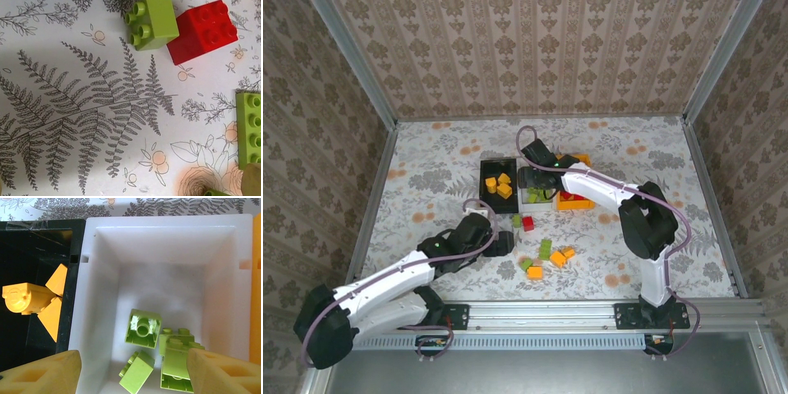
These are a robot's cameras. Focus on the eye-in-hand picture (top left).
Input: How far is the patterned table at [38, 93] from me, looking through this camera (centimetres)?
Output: ~16.0 cm
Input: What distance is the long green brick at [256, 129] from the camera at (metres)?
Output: ~0.199 m
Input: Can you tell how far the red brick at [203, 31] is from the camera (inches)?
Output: ~6.3 in
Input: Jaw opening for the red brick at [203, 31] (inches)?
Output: ~1.2 in
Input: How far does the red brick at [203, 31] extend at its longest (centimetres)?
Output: ~4.7 cm
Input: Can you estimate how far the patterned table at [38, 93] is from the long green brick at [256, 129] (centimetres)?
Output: ~17.4 cm
